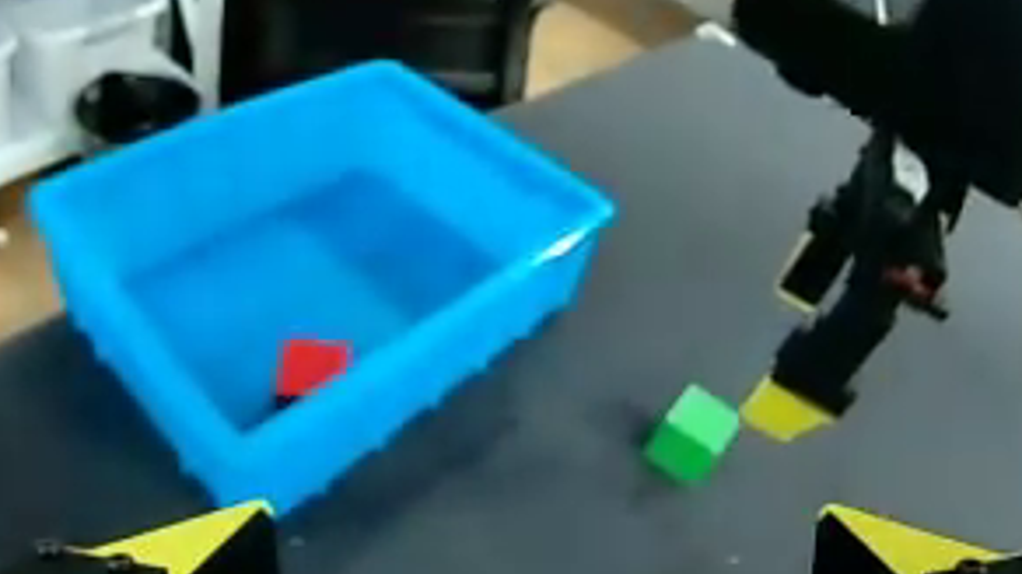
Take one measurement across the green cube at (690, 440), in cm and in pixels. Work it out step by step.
Actual size ≈ 4.3 cm
Edge pixels: (667, 475), (717, 400)
Size in pixels = √((717 − 667)² + (475 − 400)²) = 90 px
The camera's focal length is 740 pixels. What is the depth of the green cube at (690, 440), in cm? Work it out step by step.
Depth = focal length × actual size / size in pixels = 740 × 4.3 / 90 = 35.4 cm
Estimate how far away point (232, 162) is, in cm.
35.3
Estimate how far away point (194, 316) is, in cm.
32.4
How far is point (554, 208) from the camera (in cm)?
37.8
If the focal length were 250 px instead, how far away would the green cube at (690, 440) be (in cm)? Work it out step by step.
Depth = focal length × actual size / size in pixels = 250 × 4.3 / 90 = 11.9 cm
